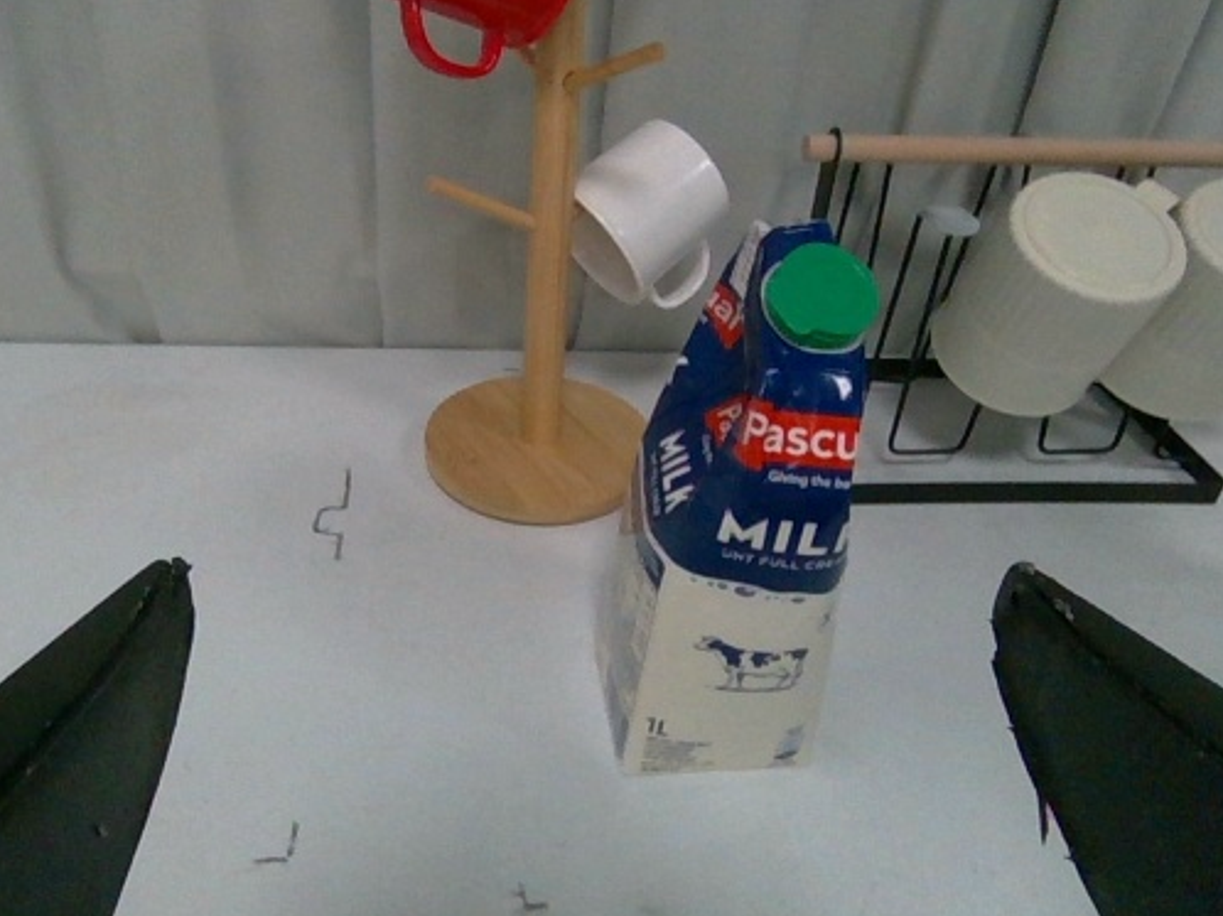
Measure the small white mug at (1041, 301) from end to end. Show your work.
Actual span ≈ 12.5 cm
Edges: (963, 392), (1145, 182)
Apparent span = √((1145 - 963)² + (392 - 182)²) = 278 px
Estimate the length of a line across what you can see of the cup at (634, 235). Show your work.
Actual span ≈ 8.2 cm
Edges: (592, 278), (710, 160)
Apparent span = √((710 - 592)² + (278 - 160)²) = 167 px
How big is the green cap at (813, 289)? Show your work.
Actual span ≈ 3.1 cm
Edges: (784, 259), (860, 336)
Apparent span = √((860 - 784)² + (336 - 259)²) = 108 px
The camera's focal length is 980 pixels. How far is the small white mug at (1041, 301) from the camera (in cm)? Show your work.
Depth = focal length · actual span / apparent span = 980 · 12.5 / 278 = 44.1 cm
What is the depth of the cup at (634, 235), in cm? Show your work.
Depth = focal length · actual span / apparent span = 980 · 8.2 / 167 = 48.1 cm
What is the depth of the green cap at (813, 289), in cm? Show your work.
Depth = focal length · actual span / apparent span = 980 · 3.1 / 108 = 28.1 cm
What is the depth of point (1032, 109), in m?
0.544
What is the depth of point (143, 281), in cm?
60.4
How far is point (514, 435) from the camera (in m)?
0.542
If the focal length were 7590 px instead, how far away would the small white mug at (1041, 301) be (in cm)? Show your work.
Depth = focal length · actual span / apparent span = 7590 · 12.5 / 278 = 341.3 cm
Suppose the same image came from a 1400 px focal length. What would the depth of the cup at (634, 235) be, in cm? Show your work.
Depth = focal length · actual span / apparent span = 1400 · 8.2 / 167 = 68.7 cm
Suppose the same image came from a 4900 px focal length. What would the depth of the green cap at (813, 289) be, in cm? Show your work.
Depth = focal length · actual span / apparent span = 4900 · 3.1 / 108 = 140.6 cm
